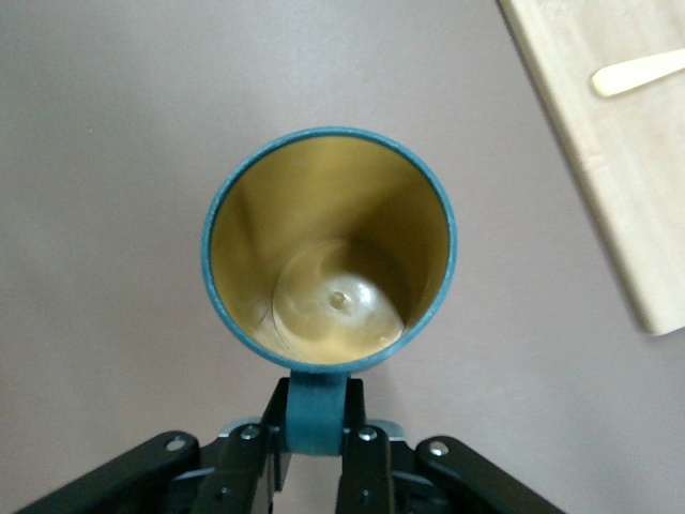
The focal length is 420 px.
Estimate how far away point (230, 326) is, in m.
0.13
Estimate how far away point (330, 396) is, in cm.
13.1
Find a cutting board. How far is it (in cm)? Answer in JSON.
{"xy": [624, 139], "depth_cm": 33.0}
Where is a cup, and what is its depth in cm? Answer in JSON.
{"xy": [329, 236], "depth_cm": 22.4}
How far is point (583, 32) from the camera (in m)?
0.34
